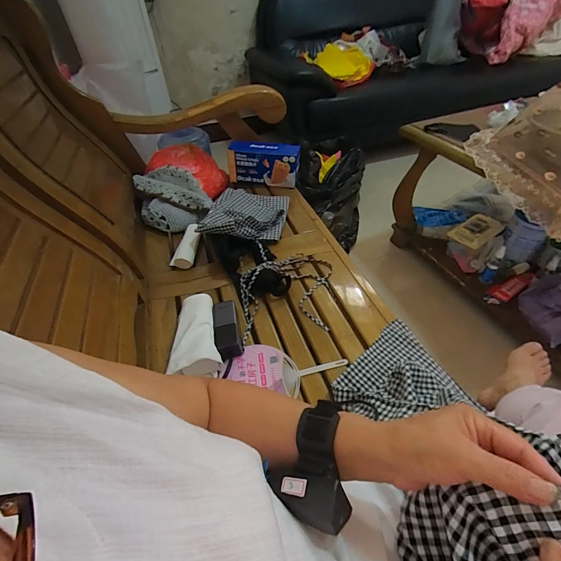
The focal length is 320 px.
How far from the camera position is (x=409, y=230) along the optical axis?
128.5 cm

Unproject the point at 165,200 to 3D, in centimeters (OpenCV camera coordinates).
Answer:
(-36.5, -25.6, 102.2)

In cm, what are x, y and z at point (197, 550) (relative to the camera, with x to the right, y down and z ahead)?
(-4.7, 15.5, 18.4)

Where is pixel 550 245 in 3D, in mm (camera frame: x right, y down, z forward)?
(853, -111, 1012)

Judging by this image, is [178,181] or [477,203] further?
[477,203]

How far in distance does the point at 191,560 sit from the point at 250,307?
63.3 centimetres

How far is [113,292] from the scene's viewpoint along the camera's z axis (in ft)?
2.113

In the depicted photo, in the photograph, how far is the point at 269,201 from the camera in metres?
1.069

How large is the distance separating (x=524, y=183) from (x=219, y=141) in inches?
73.16

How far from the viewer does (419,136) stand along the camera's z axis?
98.9 centimetres

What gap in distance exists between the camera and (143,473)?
7.55 inches

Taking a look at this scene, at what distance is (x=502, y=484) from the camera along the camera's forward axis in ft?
0.705

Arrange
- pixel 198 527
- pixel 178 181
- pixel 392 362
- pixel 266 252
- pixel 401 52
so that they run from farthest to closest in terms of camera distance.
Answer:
pixel 401 52
pixel 178 181
pixel 266 252
pixel 392 362
pixel 198 527

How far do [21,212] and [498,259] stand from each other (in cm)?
122.1

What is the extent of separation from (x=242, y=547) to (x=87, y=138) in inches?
45.40

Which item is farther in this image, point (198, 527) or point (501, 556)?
point (501, 556)

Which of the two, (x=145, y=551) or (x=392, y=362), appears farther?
(x=392, y=362)

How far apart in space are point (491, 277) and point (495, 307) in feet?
0.485

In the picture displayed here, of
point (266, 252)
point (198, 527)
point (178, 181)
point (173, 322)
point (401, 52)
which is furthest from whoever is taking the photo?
point (401, 52)

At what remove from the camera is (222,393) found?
1.153 ft

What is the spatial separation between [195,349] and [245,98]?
3.002 ft

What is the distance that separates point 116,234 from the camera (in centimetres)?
79.5

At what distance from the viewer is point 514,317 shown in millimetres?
948
